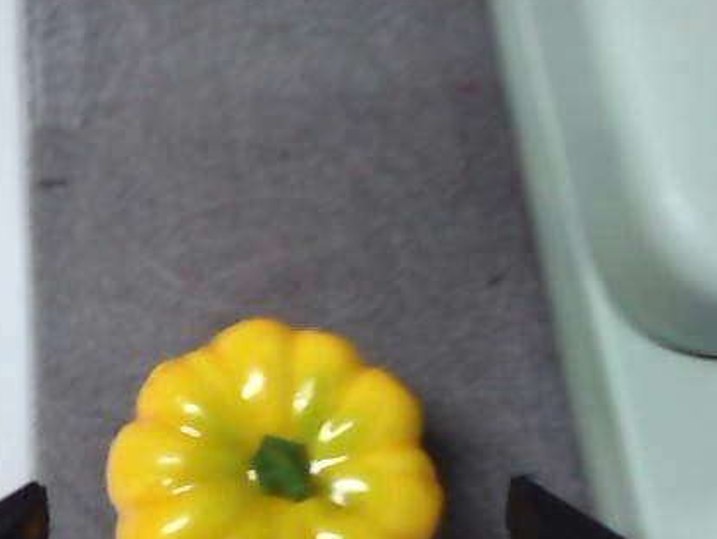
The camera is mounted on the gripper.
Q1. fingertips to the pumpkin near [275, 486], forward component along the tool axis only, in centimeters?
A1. about 3.0 centimeters

